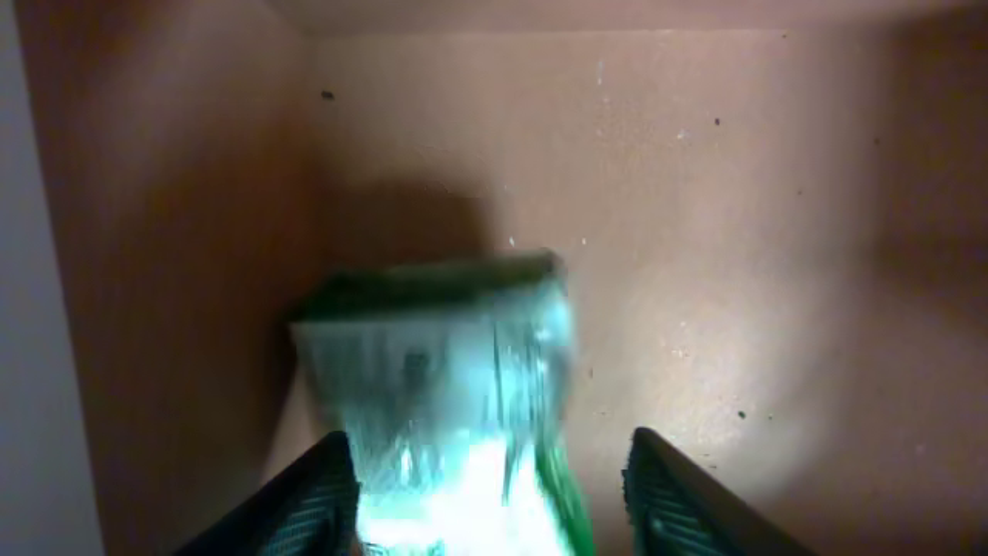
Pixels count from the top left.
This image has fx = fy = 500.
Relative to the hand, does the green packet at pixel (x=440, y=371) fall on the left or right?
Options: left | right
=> left
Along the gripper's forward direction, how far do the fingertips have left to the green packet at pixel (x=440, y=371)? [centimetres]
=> 1.2 cm
